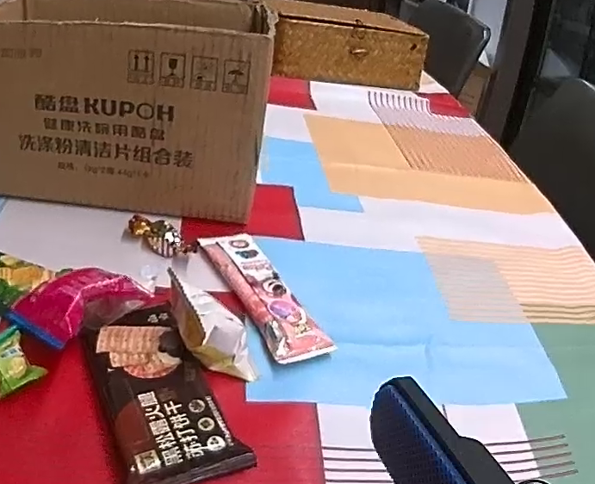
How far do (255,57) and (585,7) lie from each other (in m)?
1.801

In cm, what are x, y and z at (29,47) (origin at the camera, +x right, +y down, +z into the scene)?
(-17.8, -13.5, 31.3)

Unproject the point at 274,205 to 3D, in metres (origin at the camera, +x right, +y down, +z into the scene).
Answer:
(-0.020, -0.031, 0.451)

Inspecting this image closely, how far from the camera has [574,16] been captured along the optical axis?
1653 millimetres

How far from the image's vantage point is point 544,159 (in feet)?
2.352

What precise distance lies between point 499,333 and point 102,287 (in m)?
0.277

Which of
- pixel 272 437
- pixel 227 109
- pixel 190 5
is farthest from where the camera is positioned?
pixel 190 5

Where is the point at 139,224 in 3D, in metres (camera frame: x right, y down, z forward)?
(-0.114, -0.013, 0.371)

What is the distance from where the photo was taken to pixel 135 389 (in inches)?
9.86

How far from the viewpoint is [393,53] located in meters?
0.772

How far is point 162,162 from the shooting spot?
0.374 m

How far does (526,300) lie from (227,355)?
0.259 meters

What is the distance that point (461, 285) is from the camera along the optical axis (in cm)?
40.9

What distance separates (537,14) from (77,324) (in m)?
2.155

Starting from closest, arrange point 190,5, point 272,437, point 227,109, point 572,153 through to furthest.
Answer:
point 272,437 → point 227,109 → point 190,5 → point 572,153

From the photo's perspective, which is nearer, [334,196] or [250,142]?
[250,142]

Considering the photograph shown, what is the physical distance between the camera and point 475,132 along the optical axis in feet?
2.304

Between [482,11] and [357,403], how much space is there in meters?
2.281

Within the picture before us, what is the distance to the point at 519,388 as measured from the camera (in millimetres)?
327

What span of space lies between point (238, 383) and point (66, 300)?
105mm

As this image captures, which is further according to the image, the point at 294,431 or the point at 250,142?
the point at 250,142

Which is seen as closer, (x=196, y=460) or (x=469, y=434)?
(x=196, y=460)

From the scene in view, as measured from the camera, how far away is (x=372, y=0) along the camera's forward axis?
257.5 centimetres
